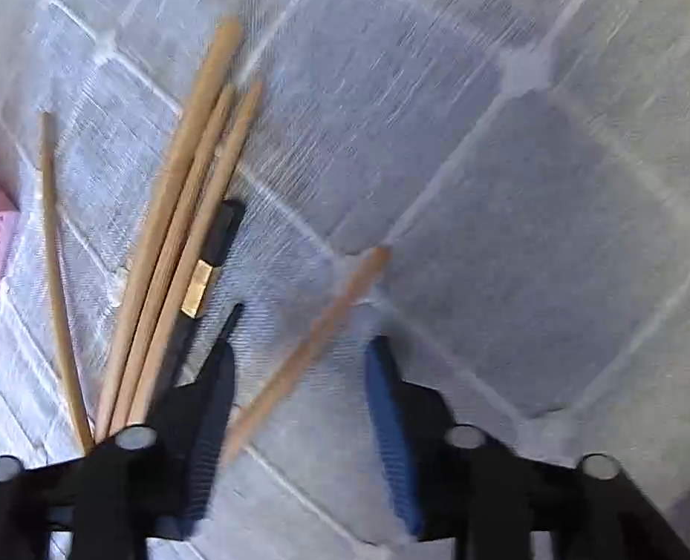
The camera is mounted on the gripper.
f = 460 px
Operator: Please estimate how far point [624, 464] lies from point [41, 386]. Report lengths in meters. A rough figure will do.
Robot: 0.26 m.
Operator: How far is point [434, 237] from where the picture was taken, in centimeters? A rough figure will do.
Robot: 12 cm.
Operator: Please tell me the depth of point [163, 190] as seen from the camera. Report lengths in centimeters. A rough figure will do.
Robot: 14 cm.
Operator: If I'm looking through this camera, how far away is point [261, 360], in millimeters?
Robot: 145 mm.
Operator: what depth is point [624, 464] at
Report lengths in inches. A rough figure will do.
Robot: 4 in.
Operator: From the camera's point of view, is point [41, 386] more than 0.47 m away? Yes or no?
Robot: No.
